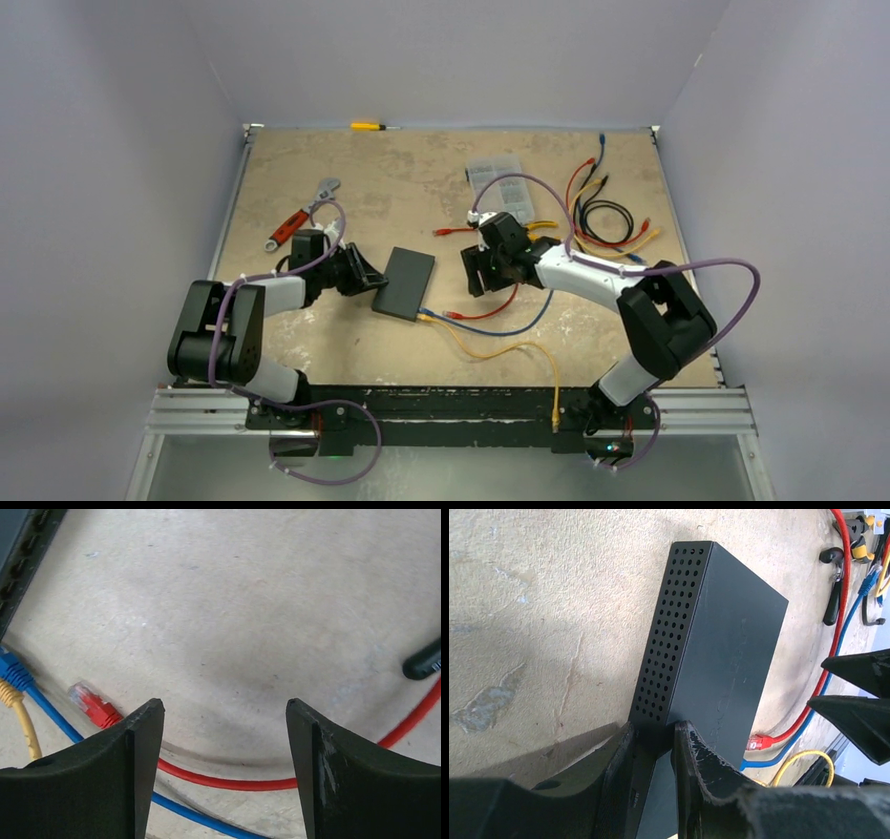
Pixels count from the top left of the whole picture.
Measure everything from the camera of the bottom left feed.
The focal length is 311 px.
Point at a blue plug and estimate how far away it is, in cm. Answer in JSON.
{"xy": [5, 665], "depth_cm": 17.8}
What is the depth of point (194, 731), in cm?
19.2
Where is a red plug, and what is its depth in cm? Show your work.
Position in the image: (91, 704)
Opposite edges: (86, 713), (102, 697)
Apparent span = √((102 − 86)² + (713 − 697)²) = 23 px
True span ≈ 1.3 cm
Distance = focal length × true span ÷ apparent span = 311 × 1.3 ÷ 23 = 17.6 cm
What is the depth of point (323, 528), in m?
0.14
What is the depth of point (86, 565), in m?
0.17
